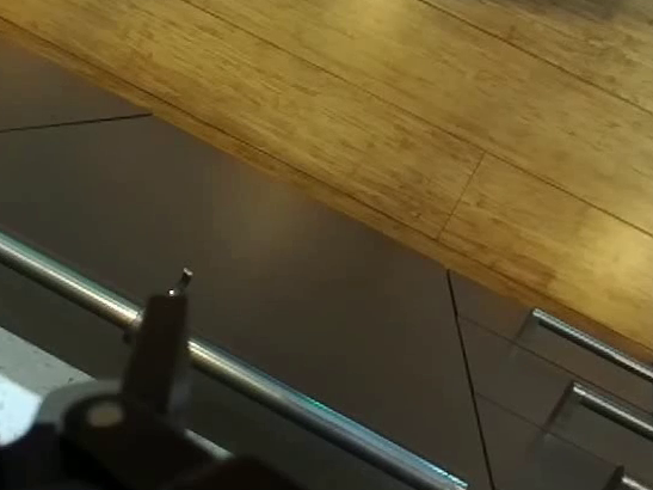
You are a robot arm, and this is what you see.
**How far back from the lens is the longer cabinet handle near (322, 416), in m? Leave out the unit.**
0.38

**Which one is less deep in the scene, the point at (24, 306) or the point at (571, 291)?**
point at (24, 306)

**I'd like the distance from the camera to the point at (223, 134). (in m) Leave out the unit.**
1.22

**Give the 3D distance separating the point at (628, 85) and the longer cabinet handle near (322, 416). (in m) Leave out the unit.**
0.92

